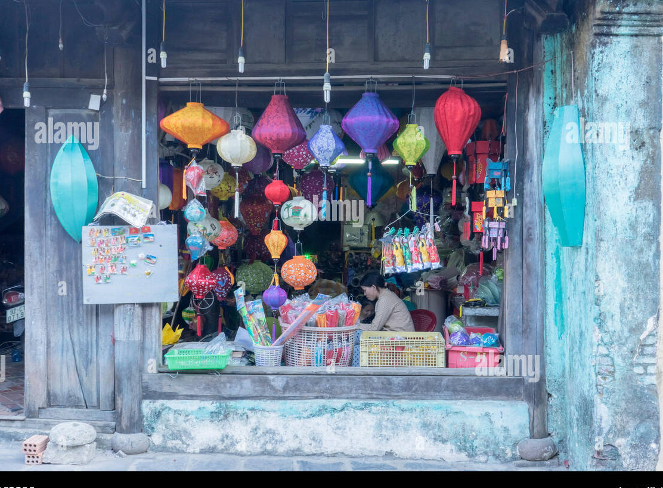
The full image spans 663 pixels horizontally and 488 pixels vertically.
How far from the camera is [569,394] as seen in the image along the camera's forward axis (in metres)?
5.14

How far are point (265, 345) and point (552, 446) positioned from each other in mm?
2791

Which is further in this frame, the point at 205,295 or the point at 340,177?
the point at 340,177

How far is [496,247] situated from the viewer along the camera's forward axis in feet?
19.1

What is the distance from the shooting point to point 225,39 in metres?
5.62

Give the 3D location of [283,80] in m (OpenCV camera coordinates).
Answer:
(-0.46, -1.56, 5.68)

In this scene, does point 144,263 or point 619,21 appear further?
point 144,263

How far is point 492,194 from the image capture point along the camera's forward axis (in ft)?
18.5

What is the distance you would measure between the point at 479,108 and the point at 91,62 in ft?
12.1

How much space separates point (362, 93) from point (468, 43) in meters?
1.08

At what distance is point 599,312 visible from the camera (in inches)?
183

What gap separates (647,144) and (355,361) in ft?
10.6

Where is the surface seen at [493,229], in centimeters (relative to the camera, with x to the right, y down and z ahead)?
(154, -14, 566)

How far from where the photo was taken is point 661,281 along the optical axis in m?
4.73

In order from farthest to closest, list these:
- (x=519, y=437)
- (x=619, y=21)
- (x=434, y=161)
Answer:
(x=434, y=161) > (x=519, y=437) > (x=619, y=21)

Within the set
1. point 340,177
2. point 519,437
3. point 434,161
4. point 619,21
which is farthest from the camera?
point 340,177

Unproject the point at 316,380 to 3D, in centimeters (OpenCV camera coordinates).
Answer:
(-14, 127, 557)

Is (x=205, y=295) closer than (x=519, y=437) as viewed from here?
No

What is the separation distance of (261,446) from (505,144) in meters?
3.74

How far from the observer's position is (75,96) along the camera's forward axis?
5665mm

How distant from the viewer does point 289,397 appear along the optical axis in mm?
5570

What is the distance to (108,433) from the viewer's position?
562 centimetres

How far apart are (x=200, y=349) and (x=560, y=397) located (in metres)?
3.36
